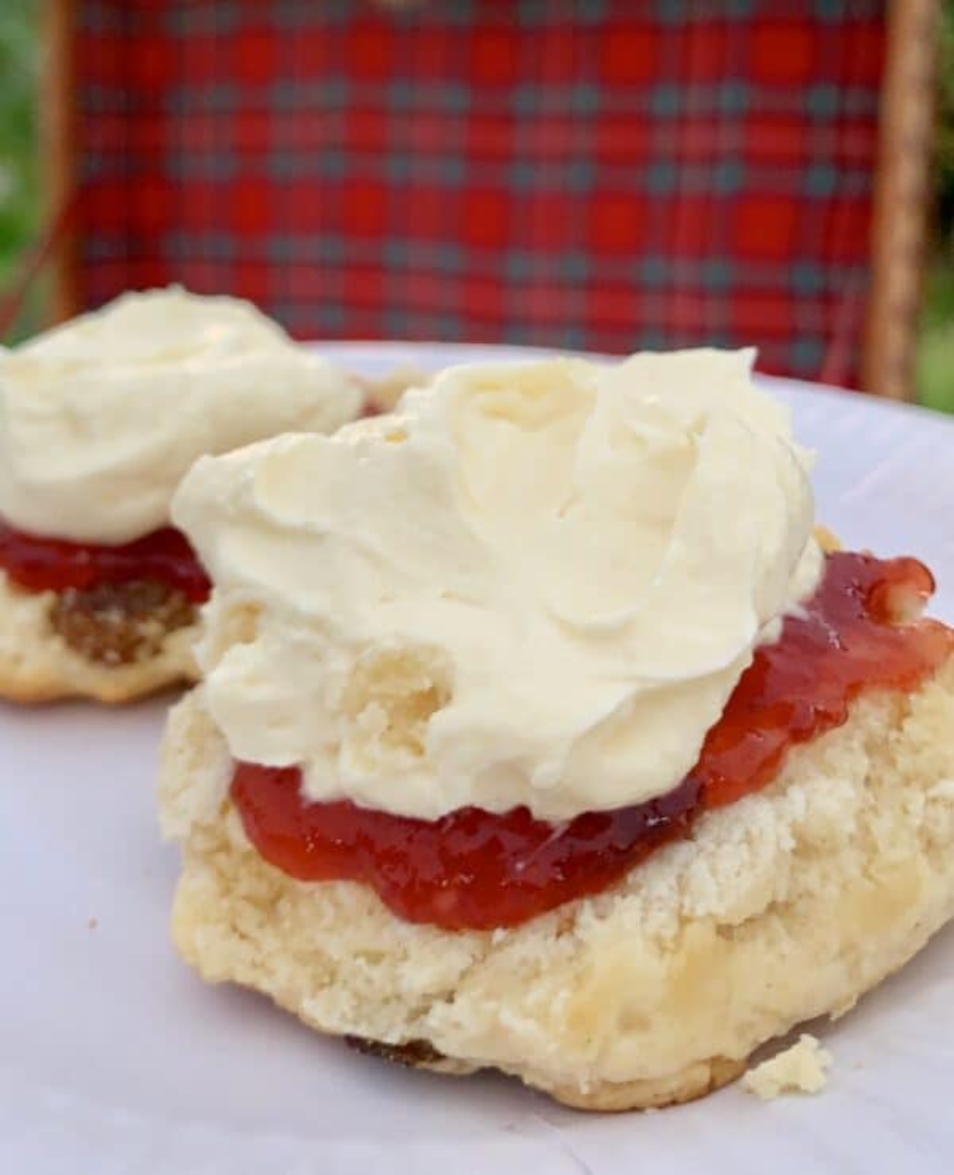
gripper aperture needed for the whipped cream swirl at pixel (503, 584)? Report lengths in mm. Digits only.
48
